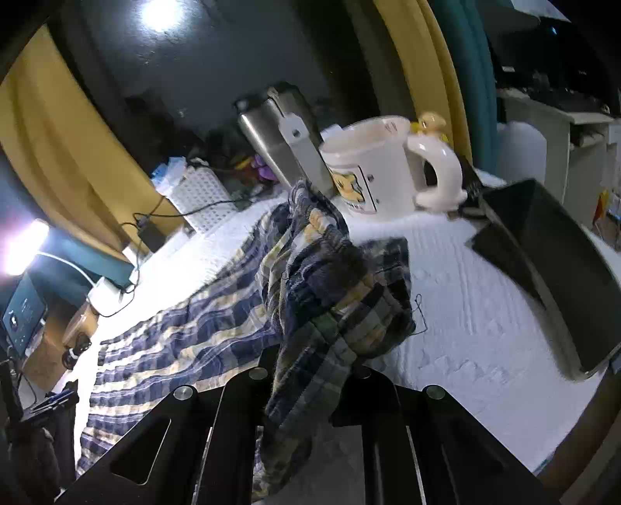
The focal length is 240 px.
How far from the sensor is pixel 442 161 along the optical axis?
0.156 meters

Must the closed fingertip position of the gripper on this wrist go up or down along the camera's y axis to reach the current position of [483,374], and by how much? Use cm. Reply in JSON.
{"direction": "down", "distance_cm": 3.1}

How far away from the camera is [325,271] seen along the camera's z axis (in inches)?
3.02

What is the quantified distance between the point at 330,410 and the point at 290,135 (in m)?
0.251

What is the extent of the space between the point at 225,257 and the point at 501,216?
1.129 ft

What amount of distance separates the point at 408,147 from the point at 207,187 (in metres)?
0.362

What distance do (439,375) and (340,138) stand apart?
0.247 metres

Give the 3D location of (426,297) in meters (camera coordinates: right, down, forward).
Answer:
(0.088, 0.025, 0.161)

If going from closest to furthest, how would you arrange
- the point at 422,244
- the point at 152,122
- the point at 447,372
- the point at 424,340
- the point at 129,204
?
the point at 447,372, the point at 424,340, the point at 422,244, the point at 152,122, the point at 129,204

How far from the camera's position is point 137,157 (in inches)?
15.33

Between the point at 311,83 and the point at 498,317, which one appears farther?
the point at 311,83

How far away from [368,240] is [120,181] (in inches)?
21.02

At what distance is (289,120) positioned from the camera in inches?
8.85

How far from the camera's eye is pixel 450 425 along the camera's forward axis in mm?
50

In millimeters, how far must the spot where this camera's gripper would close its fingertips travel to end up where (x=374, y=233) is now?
139

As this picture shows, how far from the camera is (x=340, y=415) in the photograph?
7.2 centimetres

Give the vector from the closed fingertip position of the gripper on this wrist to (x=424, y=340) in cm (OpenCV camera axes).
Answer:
(7.7, 1.5, 1.1)

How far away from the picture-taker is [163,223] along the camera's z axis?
1.654 feet

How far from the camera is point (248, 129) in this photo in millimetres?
245

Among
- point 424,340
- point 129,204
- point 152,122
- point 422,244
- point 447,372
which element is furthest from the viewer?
point 129,204

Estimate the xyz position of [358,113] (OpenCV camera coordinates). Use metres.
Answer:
(0.131, -0.383, 0.517)

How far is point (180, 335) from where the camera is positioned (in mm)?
230

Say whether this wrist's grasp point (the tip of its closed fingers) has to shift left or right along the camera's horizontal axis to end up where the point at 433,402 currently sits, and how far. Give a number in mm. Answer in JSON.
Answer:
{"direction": "right", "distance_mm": 41}

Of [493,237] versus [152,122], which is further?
[152,122]

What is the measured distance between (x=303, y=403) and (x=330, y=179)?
0.256 meters

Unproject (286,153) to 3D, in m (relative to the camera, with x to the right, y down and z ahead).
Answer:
(-0.025, -0.129, 0.260)

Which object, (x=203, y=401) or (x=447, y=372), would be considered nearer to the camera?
(x=203, y=401)
